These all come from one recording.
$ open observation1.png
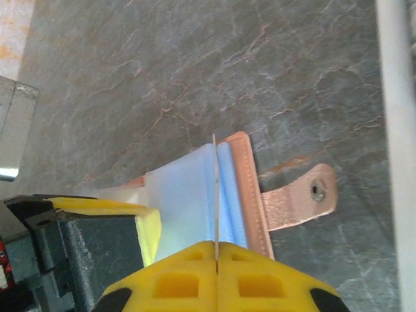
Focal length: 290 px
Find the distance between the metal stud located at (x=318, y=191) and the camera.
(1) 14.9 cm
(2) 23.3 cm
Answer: 1
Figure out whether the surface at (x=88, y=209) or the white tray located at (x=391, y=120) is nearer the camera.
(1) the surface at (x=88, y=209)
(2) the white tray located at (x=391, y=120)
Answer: 2
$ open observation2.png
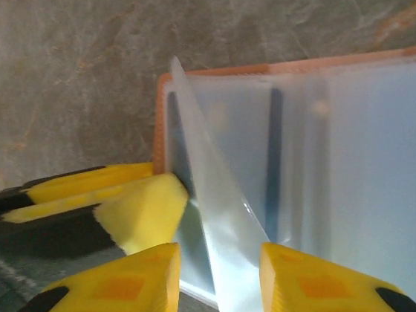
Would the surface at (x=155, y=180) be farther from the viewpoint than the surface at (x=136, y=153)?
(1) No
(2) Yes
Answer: 1
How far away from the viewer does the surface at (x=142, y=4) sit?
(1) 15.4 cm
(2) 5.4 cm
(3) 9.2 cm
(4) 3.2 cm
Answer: 1
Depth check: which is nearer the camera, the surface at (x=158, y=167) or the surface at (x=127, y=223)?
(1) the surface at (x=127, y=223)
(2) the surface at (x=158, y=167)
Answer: 1
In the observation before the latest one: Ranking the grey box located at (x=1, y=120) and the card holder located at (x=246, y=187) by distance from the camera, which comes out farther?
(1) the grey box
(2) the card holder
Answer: 2
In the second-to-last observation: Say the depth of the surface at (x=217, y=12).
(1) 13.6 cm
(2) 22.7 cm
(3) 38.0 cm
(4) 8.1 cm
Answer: 2
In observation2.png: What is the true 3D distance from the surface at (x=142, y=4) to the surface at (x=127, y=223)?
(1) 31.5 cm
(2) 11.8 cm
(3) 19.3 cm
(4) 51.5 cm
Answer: 2
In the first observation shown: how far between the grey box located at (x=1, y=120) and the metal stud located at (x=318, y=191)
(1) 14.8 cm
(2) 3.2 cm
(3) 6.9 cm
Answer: 1
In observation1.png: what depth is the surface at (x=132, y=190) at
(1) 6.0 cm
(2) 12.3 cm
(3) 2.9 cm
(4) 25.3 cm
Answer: 4
